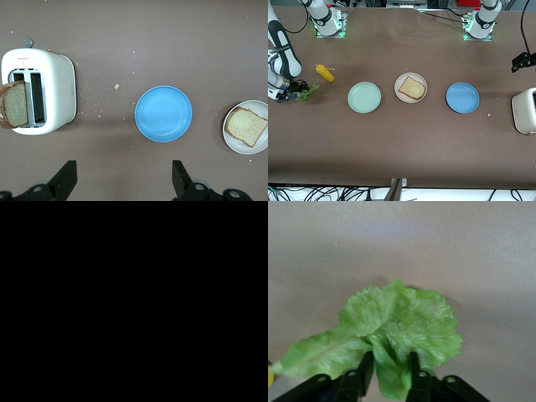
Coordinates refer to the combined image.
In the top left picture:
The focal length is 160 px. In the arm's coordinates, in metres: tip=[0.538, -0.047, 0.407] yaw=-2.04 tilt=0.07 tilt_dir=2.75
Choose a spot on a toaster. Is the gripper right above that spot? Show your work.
Toaster: pixel (58, 83)
Spot straight below the gripper: (131, 101)
Gap right in the image ~ -0.191 m
Gap up in the image ~ 0.072 m
Image right, in the arm's axes = (cos(yaw), sin(yaw)) = (cos(-2.04), sin(-2.04)) = (-0.452, -0.892)
Image up, in the arm's axes = (-sin(yaw), cos(yaw)) = (0.892, -0.452)
Move = gap right * image right + gap up * image up = -0.191 * (-0.452, -0.892) + 0.072 * (0.892, -0.452) = (0.151, 0.138) m
Target = tip + move = (0.538, -0.047) + (0.151, 0.138) = (0.689, 0.091) m
Length of the move = sqrt(0.151**2 + 0.138**2) = 0.205 m
Lined up (within 0.02 m)? 0.205 >= 0.02, so no
